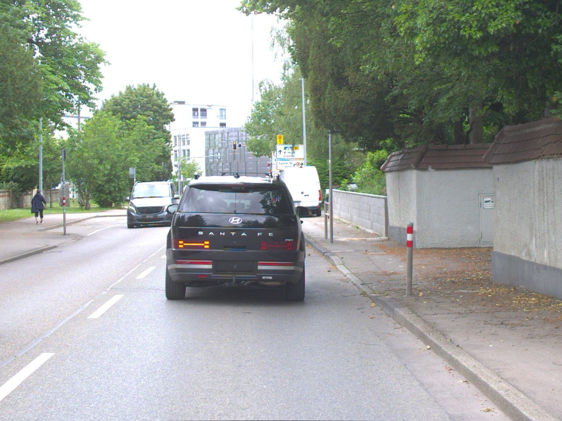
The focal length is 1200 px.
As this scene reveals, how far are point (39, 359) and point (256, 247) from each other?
4.88m

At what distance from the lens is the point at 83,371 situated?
1008 centimetres

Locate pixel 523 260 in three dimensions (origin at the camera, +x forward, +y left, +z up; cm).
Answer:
(1687, -338, -69)

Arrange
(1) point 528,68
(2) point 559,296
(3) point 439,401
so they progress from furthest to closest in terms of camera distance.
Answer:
(2) point 559,296
(1) point 528,68
(3) point 439,401

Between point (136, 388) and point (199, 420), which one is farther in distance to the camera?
point (136, 388)

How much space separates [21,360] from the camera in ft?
35.3

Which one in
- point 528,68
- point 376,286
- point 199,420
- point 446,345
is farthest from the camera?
point 376,286

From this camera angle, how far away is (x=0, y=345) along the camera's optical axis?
11.9 meters

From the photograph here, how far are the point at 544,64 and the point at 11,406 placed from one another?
7.16 meters

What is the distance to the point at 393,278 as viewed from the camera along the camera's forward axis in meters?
20.1

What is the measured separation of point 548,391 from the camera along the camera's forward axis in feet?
28.3

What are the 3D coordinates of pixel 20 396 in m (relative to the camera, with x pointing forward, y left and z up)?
(8.92, 1.94, -1.37)

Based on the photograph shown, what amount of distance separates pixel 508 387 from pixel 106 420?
2962mm

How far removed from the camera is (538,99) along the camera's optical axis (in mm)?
13554

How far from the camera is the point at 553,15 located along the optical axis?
12.3 meters

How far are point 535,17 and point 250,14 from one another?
7.57m

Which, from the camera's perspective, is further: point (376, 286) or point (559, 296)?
point (376, 286)

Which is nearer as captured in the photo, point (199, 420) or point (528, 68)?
point (199, 420)

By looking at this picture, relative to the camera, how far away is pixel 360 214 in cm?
4506

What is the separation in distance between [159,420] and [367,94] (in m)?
18.1

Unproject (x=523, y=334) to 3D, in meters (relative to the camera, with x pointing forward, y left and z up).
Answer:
(11.67, -2.35, -1.19)

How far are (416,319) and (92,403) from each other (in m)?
5.60

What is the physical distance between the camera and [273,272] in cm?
1520
